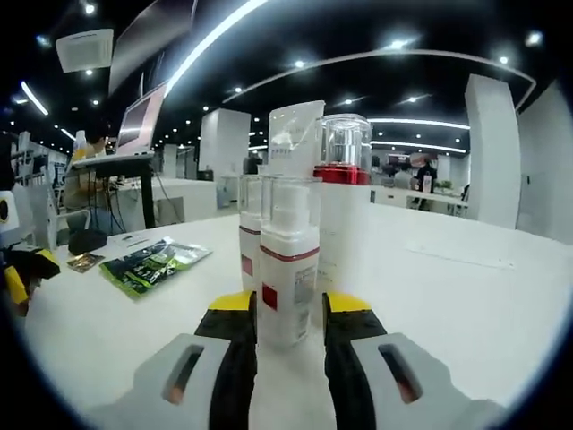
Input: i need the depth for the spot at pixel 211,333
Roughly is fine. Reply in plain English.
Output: The distance from the camera to the spot at pixel 211,333 is 6 cm.
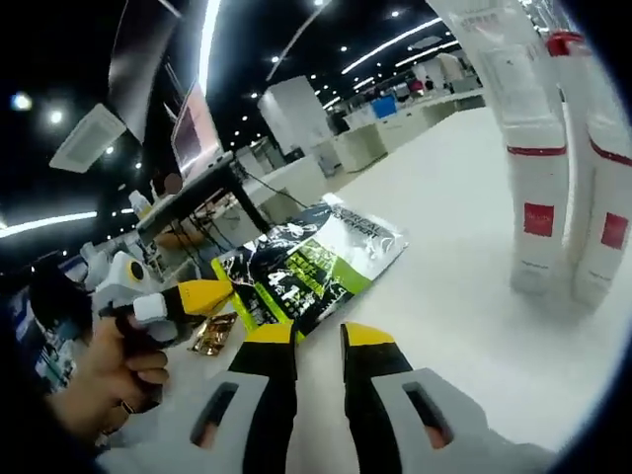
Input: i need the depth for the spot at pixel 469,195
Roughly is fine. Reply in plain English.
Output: The distance from the camera to the spot at pixel 469,195 is 19 cm.
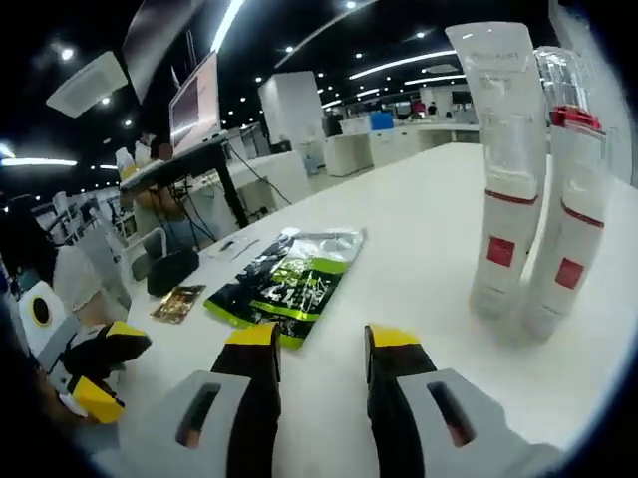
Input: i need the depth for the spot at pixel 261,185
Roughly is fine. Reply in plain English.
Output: The distance from the camera to the spot at pixel 261,185 is 189 cm.
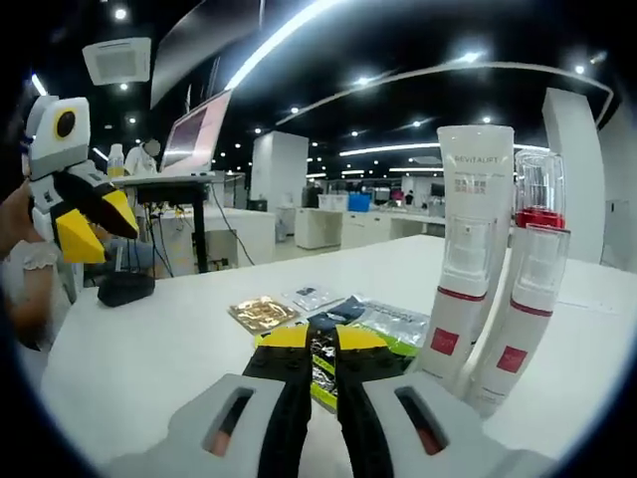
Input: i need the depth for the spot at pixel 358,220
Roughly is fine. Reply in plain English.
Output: The distance from the camera to the spot at pixel 358,220 is 290 cm.
